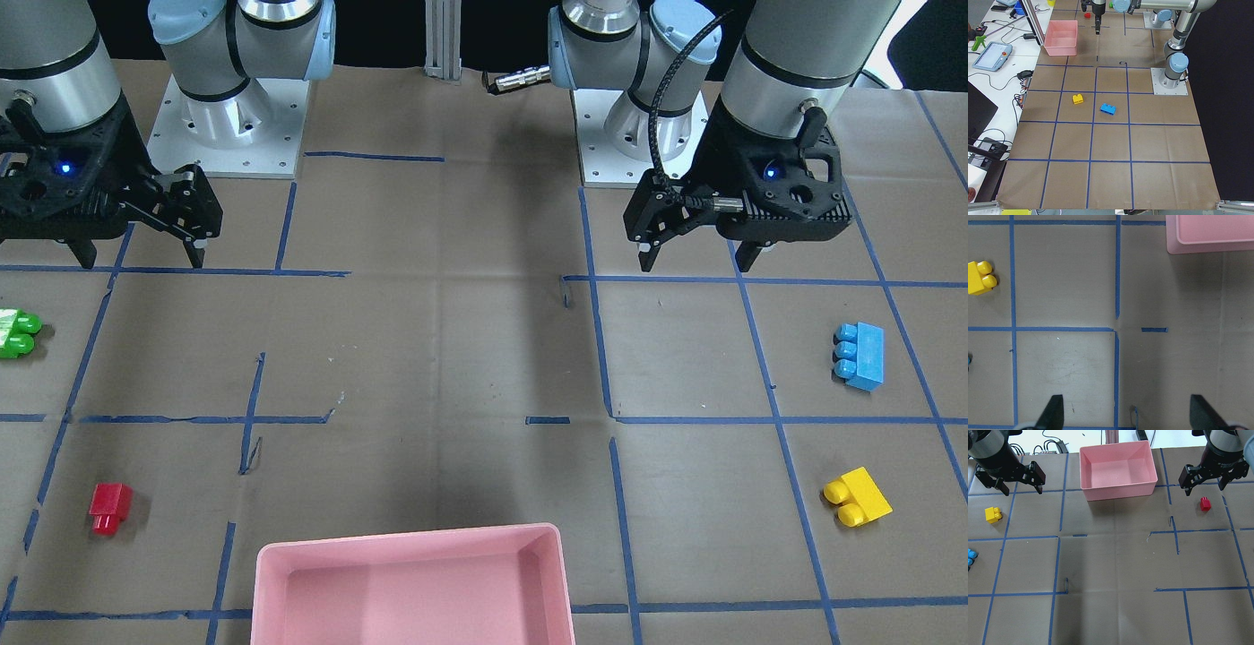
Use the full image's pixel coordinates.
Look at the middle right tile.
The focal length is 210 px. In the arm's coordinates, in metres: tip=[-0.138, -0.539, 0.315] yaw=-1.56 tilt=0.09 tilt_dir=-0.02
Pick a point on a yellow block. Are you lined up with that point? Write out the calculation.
Yellow block: at (980, 277)
Going straight down, the gripper lands at: (1118, 344)
Gap right in the image ~ -0.295 m
Gap up in the image ~ 0.155 m
Image right, in the arm's axes = (cos(yaw), sin(yaw)) = (cos(-1.56), sin(-1.56)) = (0.011, -1.000)
Image up, in the arm's axes = (-sin(yaw), cos(yaw)) = (1.000, 0.011)
Move = gap right * image right + gap up * image up = -0.295 * (0.011, -1.000) + 0.155 * (1.000, 0.011) = (0.152, 0.297) m
Goal = tip + move = (-0.138, -0.539) + (0.152, 0.297) = (0.014, -0.242) m
Length of the move = sqrt(0.152**2 + 0.297**2) = 0.334 m
Lined up (within 0.02 m)? 0.334 >= 0.02, so no
